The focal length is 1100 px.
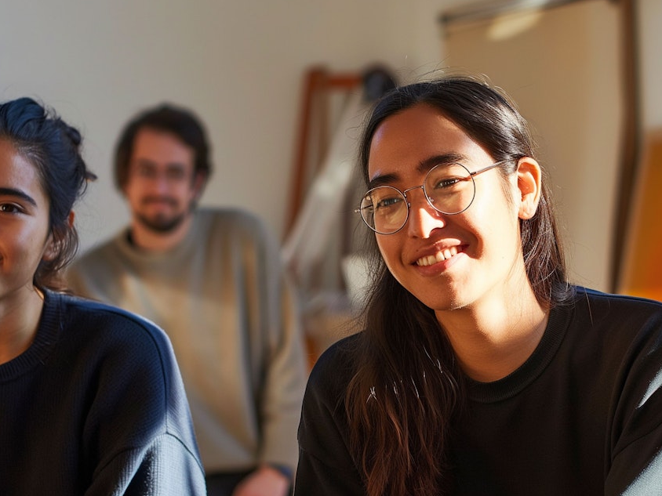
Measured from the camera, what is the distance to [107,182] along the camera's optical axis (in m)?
5.30

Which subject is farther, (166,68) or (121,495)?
(166,68)

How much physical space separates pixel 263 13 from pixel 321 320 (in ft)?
5.52

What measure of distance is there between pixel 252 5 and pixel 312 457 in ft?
14.0

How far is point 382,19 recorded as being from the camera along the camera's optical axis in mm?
5728

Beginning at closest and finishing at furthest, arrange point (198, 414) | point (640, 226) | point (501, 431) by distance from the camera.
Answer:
1. point (501, 431)
2. point (198, 414)
3. point (640, 226)

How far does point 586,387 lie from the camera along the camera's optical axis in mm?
1529

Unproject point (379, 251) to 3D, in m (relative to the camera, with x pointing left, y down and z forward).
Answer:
(-0.08, 0.01, 1.75)

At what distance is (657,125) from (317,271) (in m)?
1.86

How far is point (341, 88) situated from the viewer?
5613 millimetres

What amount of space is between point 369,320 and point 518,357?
0.25 metres

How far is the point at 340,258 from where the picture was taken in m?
5.38

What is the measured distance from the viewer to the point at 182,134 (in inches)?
135

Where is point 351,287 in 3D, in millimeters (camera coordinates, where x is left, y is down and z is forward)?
(-90, 175, 4901)

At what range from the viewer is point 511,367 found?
1588mm

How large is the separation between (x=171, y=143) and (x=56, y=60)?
204cm

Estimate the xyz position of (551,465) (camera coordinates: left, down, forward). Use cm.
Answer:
(-31, 31, 152)

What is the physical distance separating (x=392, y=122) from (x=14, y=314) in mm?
707

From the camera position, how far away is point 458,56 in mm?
5096

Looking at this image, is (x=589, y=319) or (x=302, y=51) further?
(x=302, y=51)

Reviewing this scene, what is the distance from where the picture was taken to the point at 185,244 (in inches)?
133

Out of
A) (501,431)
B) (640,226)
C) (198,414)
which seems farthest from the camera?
(640,226)

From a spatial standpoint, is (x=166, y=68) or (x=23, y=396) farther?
(x=166, y=68)
